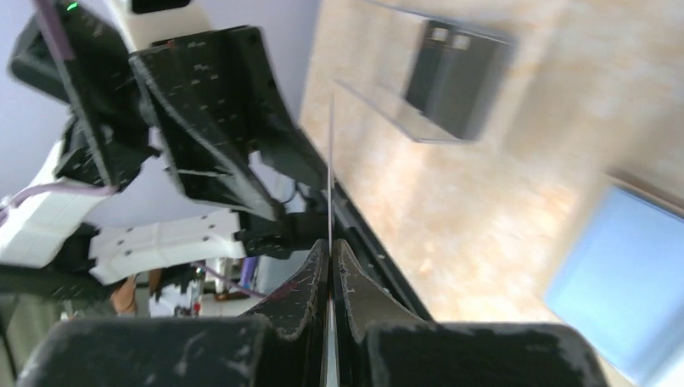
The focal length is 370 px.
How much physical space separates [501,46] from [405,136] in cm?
14.7

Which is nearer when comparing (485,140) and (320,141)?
(485,140)

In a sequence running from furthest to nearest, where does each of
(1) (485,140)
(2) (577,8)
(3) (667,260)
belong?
1. (1) (485,140)
2. (2) (577,8)
3. (3) (667,260)

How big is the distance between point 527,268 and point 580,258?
5.0 cm

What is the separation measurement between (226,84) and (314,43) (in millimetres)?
471

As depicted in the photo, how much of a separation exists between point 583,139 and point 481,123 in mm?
92

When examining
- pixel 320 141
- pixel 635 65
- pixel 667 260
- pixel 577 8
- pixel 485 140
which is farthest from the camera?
pixel 320 141

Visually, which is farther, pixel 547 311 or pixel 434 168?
pixel 434 168

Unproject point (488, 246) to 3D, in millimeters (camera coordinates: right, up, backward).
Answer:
(126, -46, -316)

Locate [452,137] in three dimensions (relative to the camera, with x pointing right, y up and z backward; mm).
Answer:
(107, 54, -354)

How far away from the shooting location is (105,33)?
0.260 m

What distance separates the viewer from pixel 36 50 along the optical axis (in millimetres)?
247

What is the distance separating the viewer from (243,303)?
102.8 centimetres

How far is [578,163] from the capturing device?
245 millimetres

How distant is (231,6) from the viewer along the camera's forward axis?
0.659 meters

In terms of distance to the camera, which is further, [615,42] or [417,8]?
[417,8]

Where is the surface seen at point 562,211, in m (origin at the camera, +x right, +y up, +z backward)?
(0.154, -0.013, -0.255)

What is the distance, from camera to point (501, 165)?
303 millimetres

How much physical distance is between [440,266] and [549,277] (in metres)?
0.120

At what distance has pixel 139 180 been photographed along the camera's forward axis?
779 millimetres

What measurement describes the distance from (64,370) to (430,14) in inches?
16.64

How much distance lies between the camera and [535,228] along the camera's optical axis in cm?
27.4

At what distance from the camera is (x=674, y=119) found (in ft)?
0.651
